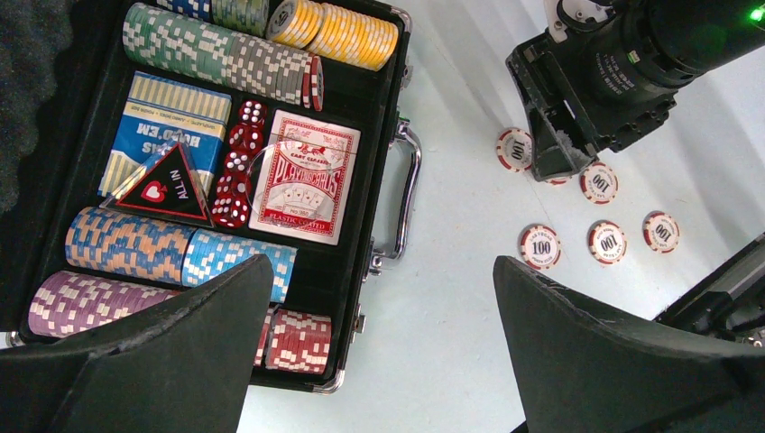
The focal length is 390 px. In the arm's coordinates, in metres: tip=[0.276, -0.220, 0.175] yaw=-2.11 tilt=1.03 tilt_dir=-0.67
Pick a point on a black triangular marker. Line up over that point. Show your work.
Black triangular marker: pixel (163, 194)
Spot straight below the gripper: (341, 265)
Offset right in the image ≈ -0.120 m
Offset up in the image ≈ 0.046 m
Image right, in the arm's axes = (cos(yaw), sin(yaw)) = (cos(-2.11), sin(-2.11)) = (-0.513, -0.858)
Image up, in the arm's axes = (-sin(yaw), cos(yaw)) = (0.858, -0.513)
Move = offset right · image right + offset up · image up = -0.120 · (-0.513, -0.858) + 0.046 · (0.858, -0.513) = (0.101, 0.079) m
Goal = tip + move = (0.276, -0.220) + (0.101, 0.079) = (0.377, -0.141) m
Distance to move = √(0.101² + 0.079²) = 0.128 m
Already lined up (within 0.02 m)? 0.128 ≥ 0.02, so no
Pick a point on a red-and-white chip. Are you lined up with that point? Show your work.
Red-and-white chip: pixel (659, 225)
Spot straight below the gripper: (341, 265)
Offset right in the image ≈ 0.319 m
Offset up in the image ≈ 0.038 m
Image right, in the arm's axes = (cos(yaw), sin(yaw)) = (cos(-2.11), sin(-2.11)) = (-0.513, -0.858)
Image up, in the arm's axes = (-sin(yaw), cos(yaw)) = (0.858, -0.513)
Move = offset right · image right + offset up · image up = 0.319 · (-0.513, -0.858) + 0.038 · (0.858, -0.513) = (-0.131, -0.293) m
Goal = tip + move = (0.276, -0.220) + (-0.131, -0.293) = (0.145, -0.513) m
Distance to move = √((-0.131)² + (-0.293)²) = 0.321 m
Lined up (within 0.02 m)? 0.321 ≥ 0.02, so no
